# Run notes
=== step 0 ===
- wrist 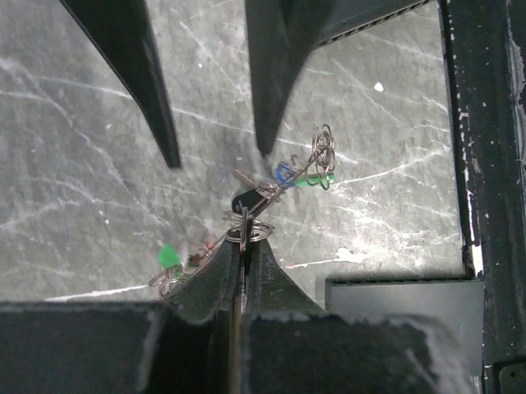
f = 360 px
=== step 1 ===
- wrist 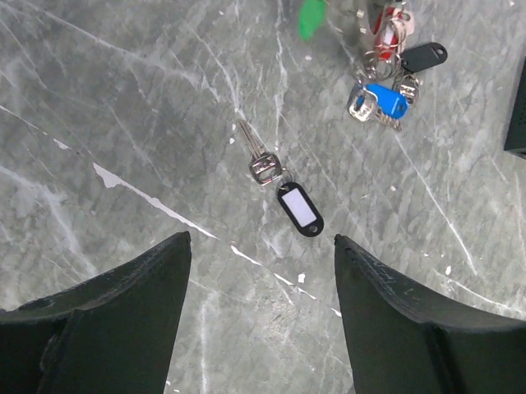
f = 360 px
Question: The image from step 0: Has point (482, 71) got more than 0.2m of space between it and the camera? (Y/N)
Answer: Y

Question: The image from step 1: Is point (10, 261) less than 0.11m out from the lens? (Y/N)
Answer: N

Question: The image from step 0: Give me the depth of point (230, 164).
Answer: roughly 0.357m

